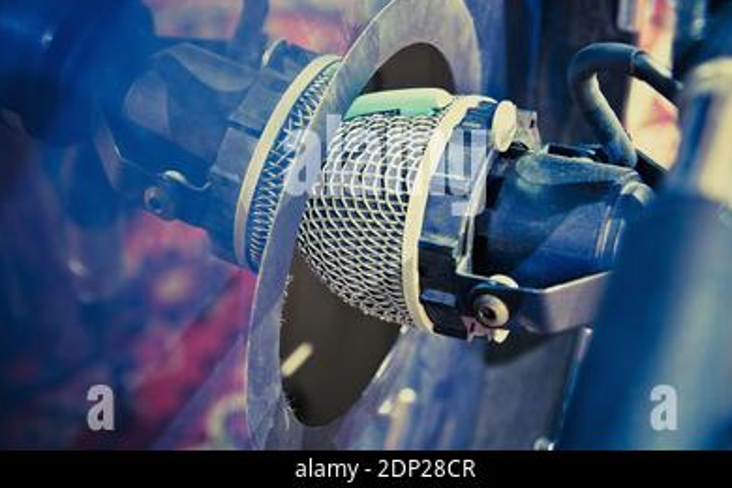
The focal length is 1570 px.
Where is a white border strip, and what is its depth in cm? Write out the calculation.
Pixel: (421, 205)
Edges: (411, 318), (457, 96)
Size in pixels = √((457 − 411)² + (318 − 96)²) = 227 px
Actual size ≈ 7.0 cm
Distance = focal length × actual size / size in pixels = 1570 × 7.0 / 227 = 48.4 cm
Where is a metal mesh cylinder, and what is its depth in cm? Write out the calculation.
Pixel: (368, 211)
Edges: (353, 305), (383, 113)
Size in pixels = √((383 − 353)² + (305 − 113)²) = 194 px
Actual size ≈ 6.1 cm
Distance = focal length × actual size / size in pixels = 1570 × 6.1 / 194 = 49.4 cm
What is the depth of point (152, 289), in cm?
51.8
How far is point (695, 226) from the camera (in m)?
0.34
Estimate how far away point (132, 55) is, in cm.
47.0
